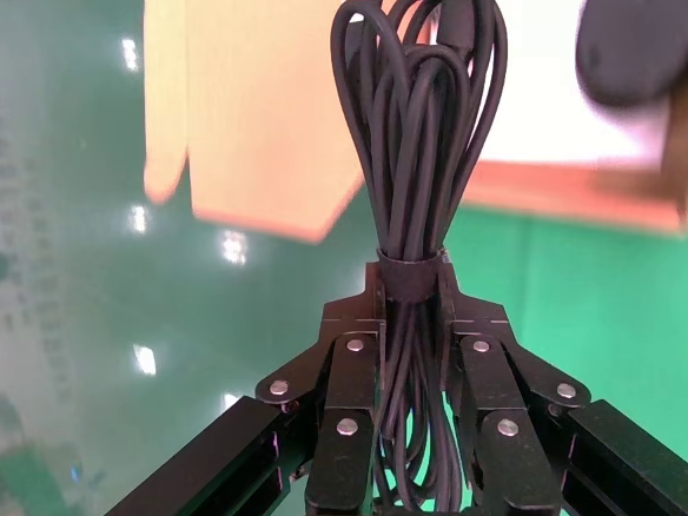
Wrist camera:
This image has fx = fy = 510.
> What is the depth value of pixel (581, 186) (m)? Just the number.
0.26
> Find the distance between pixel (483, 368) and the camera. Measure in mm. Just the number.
111
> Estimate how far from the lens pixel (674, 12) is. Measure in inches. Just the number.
9
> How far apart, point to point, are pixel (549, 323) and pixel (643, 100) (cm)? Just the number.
13
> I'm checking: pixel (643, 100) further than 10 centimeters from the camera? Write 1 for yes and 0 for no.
1
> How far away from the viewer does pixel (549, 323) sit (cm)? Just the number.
29
